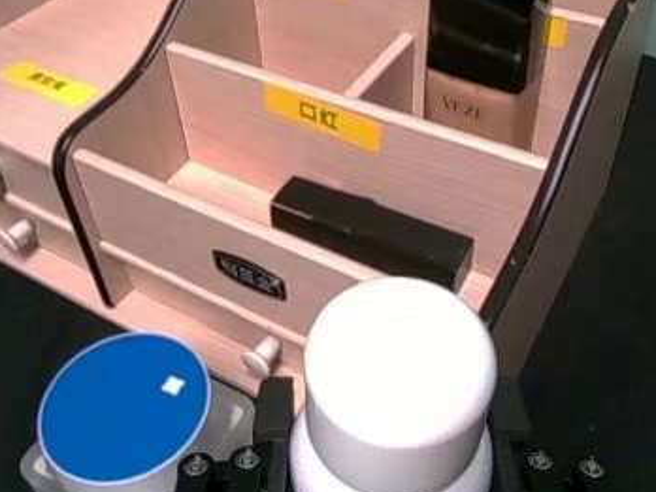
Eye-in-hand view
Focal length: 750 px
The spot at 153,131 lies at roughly 30.5 cm from the camera.
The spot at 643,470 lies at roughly 27.2 cm from the camera.
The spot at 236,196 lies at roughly 31.6 cm from the camera.
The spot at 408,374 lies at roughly 13.1 cm from the camera.
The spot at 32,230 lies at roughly 34.2 cm from the camera.
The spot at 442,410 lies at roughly 12.6 cm from the camera.
